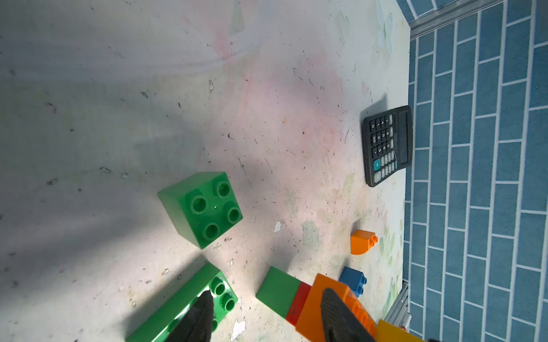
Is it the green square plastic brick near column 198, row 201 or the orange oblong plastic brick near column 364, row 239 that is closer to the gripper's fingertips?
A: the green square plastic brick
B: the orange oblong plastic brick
A

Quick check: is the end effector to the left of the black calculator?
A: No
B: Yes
B

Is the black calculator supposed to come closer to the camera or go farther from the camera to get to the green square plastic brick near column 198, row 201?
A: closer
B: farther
A

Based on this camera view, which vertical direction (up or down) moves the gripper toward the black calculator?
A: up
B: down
A

